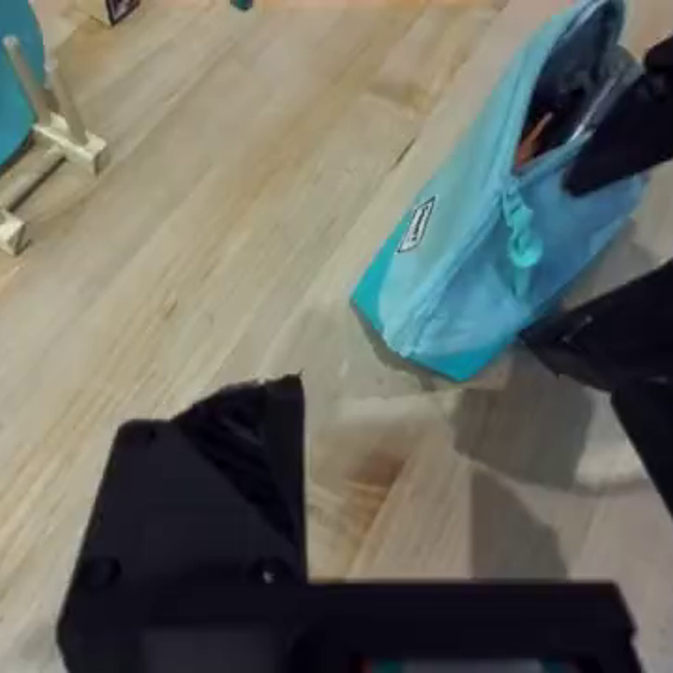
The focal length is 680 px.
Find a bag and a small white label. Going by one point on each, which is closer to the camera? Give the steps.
Bag: pixel (496, 236), depth ≈ 29.3 cm
Small white label: pixel (421, 214), depth ≈ 35.3 cm
Compare the depths: 29.3 < 35.3
Answer: bag
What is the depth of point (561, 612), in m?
0.083
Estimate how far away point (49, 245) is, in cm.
37.6
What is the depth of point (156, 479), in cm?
11.6
